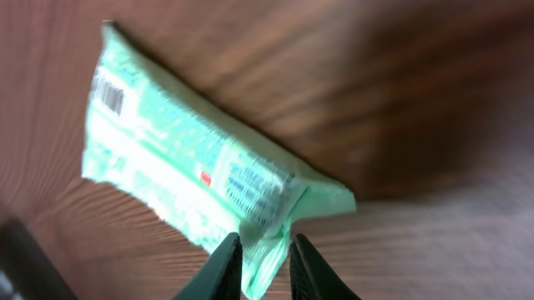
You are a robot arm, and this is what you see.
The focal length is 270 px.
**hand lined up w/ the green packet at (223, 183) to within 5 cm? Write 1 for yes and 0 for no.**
1

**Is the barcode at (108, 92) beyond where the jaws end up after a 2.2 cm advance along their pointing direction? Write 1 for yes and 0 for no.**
1

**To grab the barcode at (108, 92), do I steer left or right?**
Left

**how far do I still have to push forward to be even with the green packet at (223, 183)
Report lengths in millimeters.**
19 mm

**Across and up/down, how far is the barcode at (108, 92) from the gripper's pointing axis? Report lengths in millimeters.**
Left: 71 mm / up: 43 mm

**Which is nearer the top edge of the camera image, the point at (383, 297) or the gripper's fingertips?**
The gripper's fingertips

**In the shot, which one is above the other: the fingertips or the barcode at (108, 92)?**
The barcode at (108, 92)

